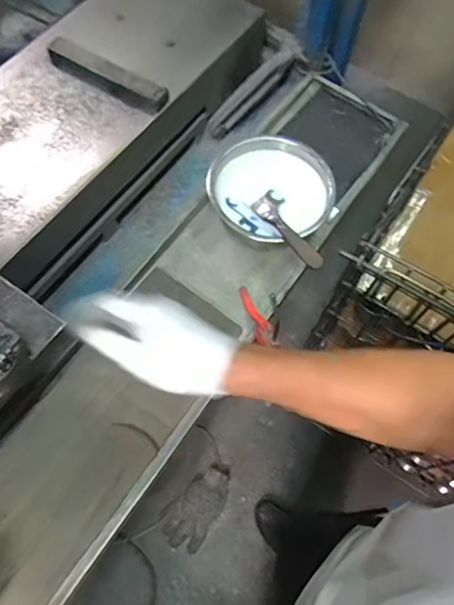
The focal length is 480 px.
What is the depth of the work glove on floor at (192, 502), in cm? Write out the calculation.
Edge pixels: (224, 464), (172, 548)
Physical span ≈ 26.4 cm
Span in pixels = √((224 - 172)² + (548 - 464)²) = 99 px
Distance = focal length · physical span / span in pixels = 480 · 26.4 / 99 = 128.0 cm
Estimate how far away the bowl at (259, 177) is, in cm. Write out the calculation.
Edge pixels: (205, 189), (336, 189)
Physical span ≈ 18.6 cm
Span in pixels = 336 - 205 = 131 px
Distance = focal length · physical span / span in pixels = 480 · 18.6 / 131 = 68.2 cm
